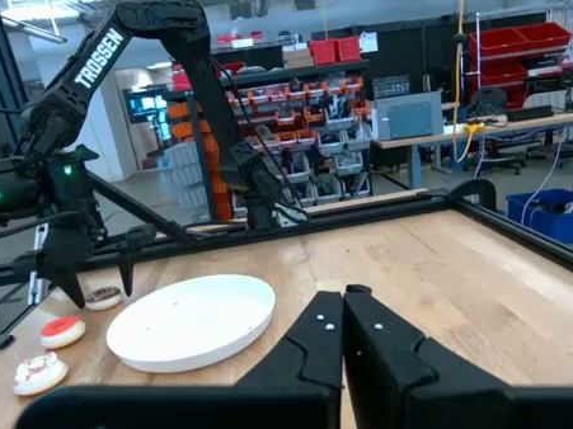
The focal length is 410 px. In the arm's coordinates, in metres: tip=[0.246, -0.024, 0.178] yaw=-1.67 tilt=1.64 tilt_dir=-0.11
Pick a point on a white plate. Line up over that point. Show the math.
White plate: pixel (201, 317)
Spot straight below the gripper: below the picture
Error right in the picture ≈ -0.157 m
Error up in the picture ≈ 0.346 m
Picture right, in the arm's axes = (cos(yaw), sin(yaw)) = (cos(-1.67), sin(-1.67)) = (-0.099, -0.995)
Picture up, in the arm's axes = (-sin(yaw), cos(yaw)) = (0.995, -0.099)
Move = error right × picture right + error up × picture up = -0.157 × (-0.099, -0.995) + 0.346 × (0.995, -0.099) = (0.360, 0.122) m
Target = tip + move = (0.246, -0.024) + (0.360, 0.122) = (0.606, 0.098) m
Length of the move = √(0.360² + 0.122²) = 0.380 m
Lined up before the move (within 0.02 m)? 0.380 ≥ 0.02, so no
